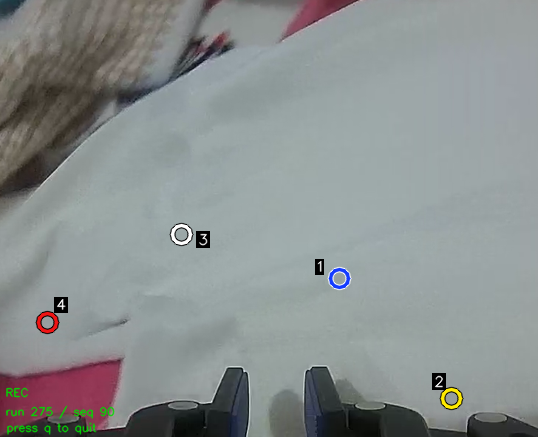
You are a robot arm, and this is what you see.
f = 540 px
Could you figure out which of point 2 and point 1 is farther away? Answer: Point 1.
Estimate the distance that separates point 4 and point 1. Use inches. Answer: Roughly 7.2 inches.
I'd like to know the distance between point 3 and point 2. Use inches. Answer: Roughly 6.0 inches.
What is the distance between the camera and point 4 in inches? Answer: Roughly 11.7 inches.
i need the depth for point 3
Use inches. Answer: Roughly 10.5 inches.
